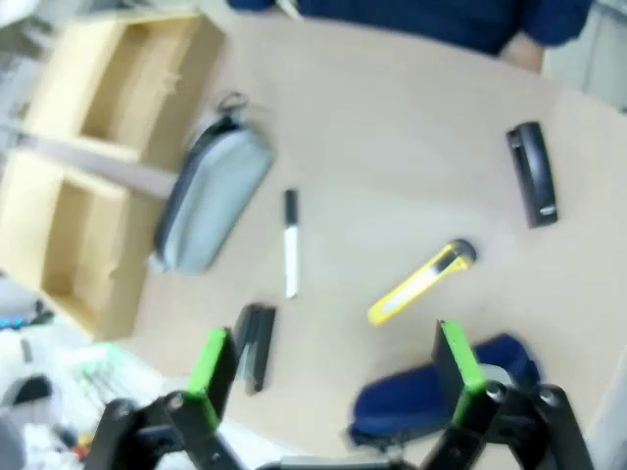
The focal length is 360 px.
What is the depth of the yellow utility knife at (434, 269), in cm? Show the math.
Physical size ≈ 14.7 cm
Opposite edges: (367, 313), (472, 246)
Size in the image = √((472 − 367)² + (313 − 246)²) = 125 px
Depth = focal length × physical size ÷ size in the image = 360 × 14.7 ÷ 125 = 42.3 cm
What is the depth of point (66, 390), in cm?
67.9
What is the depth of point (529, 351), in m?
0.358
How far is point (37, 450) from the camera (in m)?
0.690
